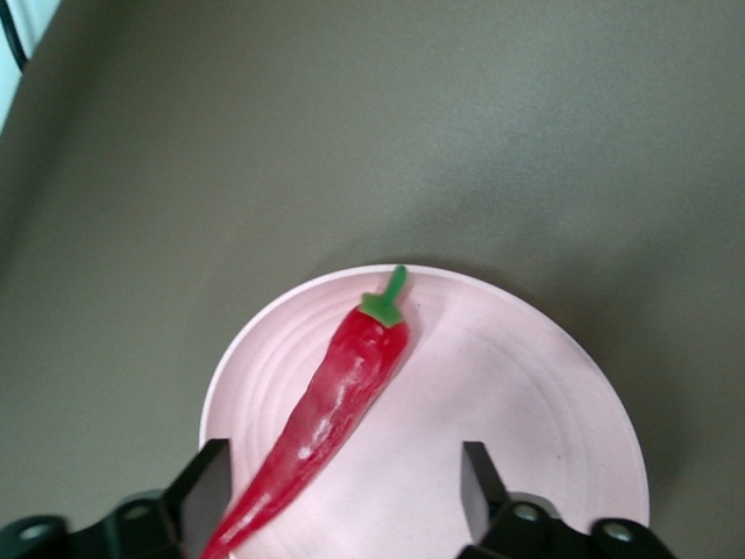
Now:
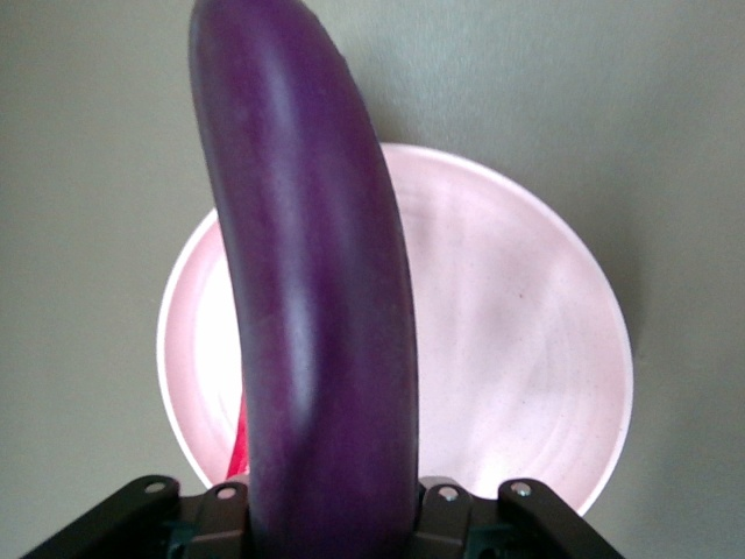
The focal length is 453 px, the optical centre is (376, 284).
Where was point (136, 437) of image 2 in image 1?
[155, 411]
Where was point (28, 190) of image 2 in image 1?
[165, 163]
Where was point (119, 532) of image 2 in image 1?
on the gripper
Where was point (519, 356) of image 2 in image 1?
hidden
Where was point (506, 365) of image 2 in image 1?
hidden
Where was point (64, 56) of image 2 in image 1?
[254, 71]
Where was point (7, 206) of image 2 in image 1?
[139, 167]
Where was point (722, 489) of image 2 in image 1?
out of view
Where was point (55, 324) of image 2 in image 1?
[130, 283]
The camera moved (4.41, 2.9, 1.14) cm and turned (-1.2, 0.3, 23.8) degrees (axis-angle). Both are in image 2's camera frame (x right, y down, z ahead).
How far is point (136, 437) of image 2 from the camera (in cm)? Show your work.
In image 1: (155, 411)
Lens distortion: small
Corrected for the turn = (155, 411) rotated by (1.2, -0.3, -23.8) degrees = (222, 480)
Shift in x = 222 - 136 = 86 px
Pixels from centre = 222 - 376 = -154 px
Depth = (focal length * move right - pixels from centre * move ahead) / shift = (453 * 4.41 - (-154) * 1.14) / 86 = (1997.73 - (-175.56)) / 86 = 2173.29 / 86 = 25.3 cm
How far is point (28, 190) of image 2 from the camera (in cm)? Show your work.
In image 1: (165, 163)
Lens distortion: small
Corrected for the turn = (165, 163) rotated by (1.2, -0.3, -23.8) degrees = (128, 250)
Shift in x = 128 - 28 = 100 px
Pixels from centre = 128 - 376 = -248 px
Depth = (focal length * move right - pixels from centre * move ahead) / shift = (453 * 4.41 - (-248) * 1.14) / 100 = (1997.73 - (-282.72)) / 100 = 2280.45 / 100 = 22.8 cm
